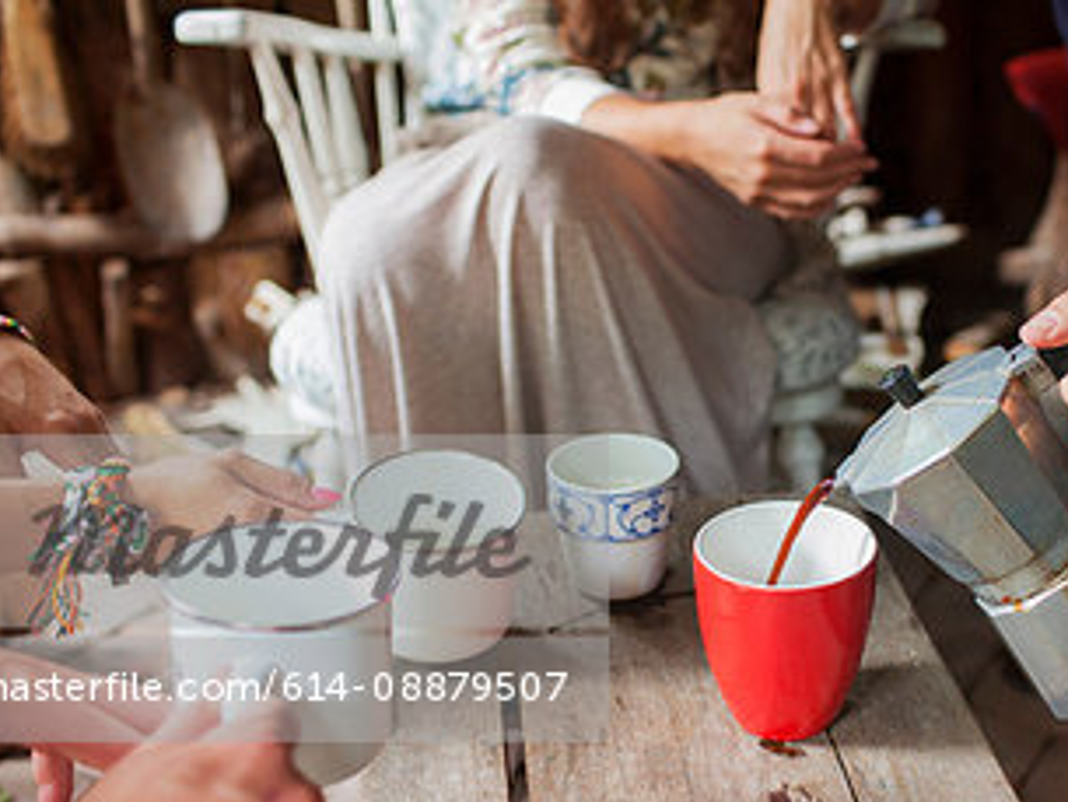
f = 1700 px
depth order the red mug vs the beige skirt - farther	the beige skirt
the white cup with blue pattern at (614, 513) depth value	0.906 m
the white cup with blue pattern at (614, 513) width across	0.067 m
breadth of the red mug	0.082 m
